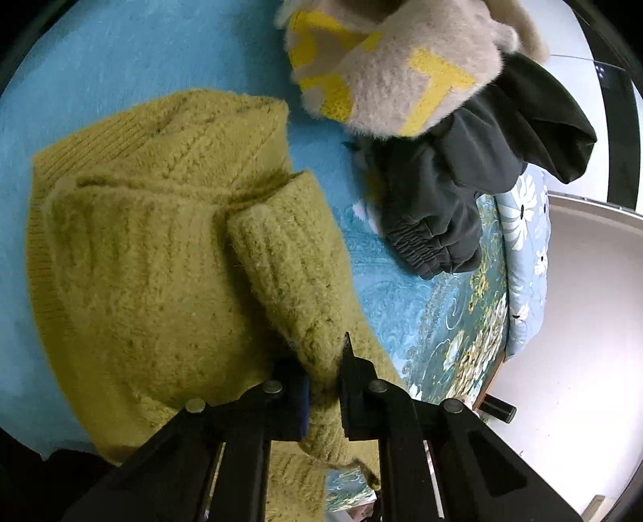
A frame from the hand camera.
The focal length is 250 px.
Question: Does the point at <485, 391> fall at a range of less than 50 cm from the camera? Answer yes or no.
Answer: No.

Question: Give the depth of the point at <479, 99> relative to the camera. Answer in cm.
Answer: 13.4 cm.

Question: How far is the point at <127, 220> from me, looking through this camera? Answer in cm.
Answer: 7.5 cm.

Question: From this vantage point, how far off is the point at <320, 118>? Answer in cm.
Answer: 15.9 cm.

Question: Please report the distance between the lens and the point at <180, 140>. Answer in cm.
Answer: 8.6 cm.

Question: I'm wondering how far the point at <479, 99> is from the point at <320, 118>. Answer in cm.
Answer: 13.9 cm.

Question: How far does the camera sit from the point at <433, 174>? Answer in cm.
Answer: 17.1 cm.

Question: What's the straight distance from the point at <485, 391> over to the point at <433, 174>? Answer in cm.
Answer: 112.4 cm.

